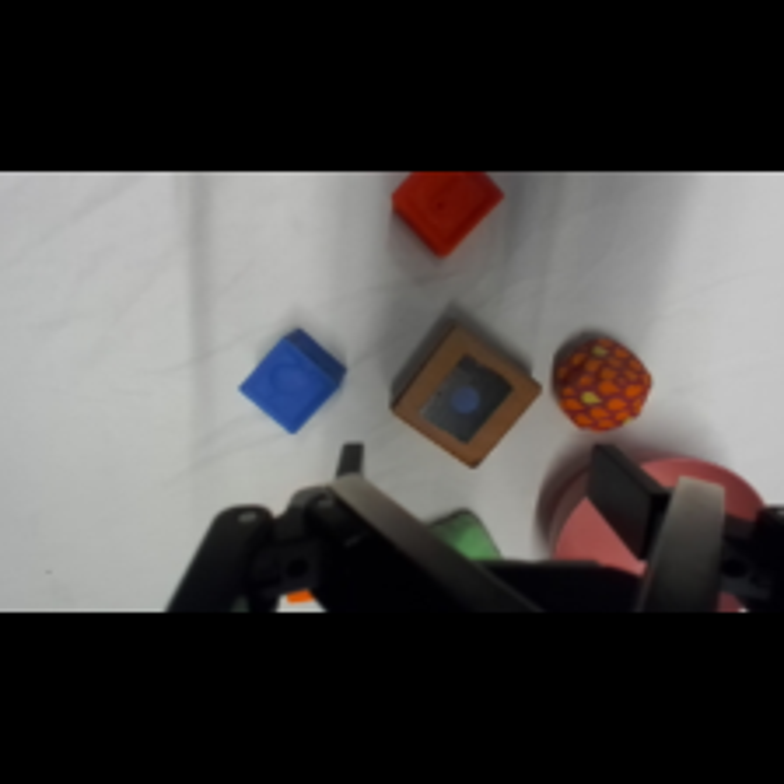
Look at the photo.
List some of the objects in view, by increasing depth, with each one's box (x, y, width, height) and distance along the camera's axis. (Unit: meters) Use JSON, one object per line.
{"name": "orange object", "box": [392, 172, 112, 84], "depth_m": 0.310}
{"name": "blue cube", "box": [242, 329, 104, 105], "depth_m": 0.324}
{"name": "orange patterned ball", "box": [556, 340, 95, 90], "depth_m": 0.324}
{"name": "brown wooden box", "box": [392, 326, 150, 143], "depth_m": 0.328}
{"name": "pink bowl", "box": [550, 458, 213, 154], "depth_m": 0.376}
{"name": "green block", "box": [430, 511, 74, 49], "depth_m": 0.381}

